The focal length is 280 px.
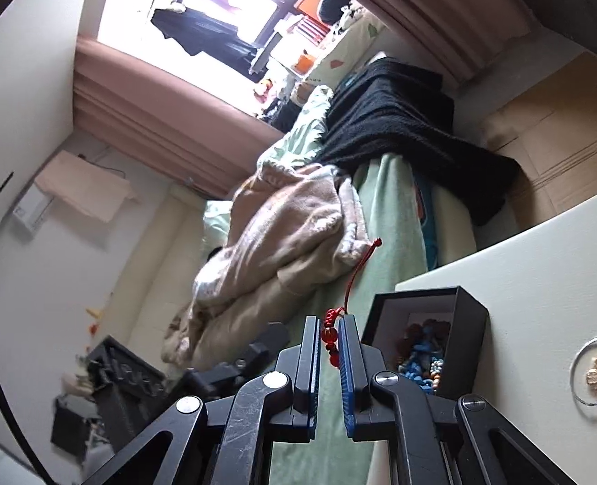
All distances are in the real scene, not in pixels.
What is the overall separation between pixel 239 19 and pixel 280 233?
7.969 feet

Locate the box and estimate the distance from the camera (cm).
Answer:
(460, 349), 17.9 cm

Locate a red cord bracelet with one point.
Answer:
(329,336)

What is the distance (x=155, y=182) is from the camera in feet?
7.684

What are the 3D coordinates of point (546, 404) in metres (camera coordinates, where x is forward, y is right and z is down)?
(0.118, 0.176, 0.117)

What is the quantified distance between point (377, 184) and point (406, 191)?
0.059 meters

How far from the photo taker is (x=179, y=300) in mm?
2027

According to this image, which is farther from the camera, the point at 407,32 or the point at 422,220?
the point at 407,32

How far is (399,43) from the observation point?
1.092 metres

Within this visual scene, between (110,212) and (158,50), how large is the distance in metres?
1.322

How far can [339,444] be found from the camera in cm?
27.5

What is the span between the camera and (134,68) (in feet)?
4.650

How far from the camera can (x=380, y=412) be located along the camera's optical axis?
0.065m

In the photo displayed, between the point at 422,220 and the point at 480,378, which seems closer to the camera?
the point at 480,378

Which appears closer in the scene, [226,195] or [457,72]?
[457,72]

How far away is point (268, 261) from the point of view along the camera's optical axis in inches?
22.01

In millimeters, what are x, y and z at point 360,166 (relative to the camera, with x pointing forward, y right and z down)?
(615, 138, -174)

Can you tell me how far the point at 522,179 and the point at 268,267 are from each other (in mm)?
788

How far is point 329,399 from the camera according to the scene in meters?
0.333
